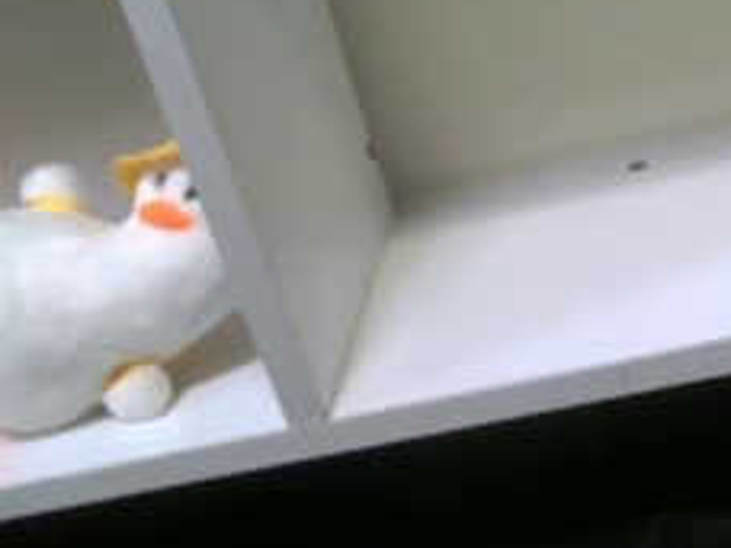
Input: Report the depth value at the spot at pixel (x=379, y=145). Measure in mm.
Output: Maybe 476 millimetres.
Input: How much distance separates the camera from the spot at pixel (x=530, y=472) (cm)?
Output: Around 40.8 centimetres.
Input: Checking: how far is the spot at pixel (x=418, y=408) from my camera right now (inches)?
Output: Approximately 12.5 inches.
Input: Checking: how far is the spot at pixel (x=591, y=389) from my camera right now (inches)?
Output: 12.1 inches from the camera.
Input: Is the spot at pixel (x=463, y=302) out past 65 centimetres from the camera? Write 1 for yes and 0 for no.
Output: 0
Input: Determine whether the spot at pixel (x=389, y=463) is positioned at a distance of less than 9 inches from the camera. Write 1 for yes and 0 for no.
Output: 0
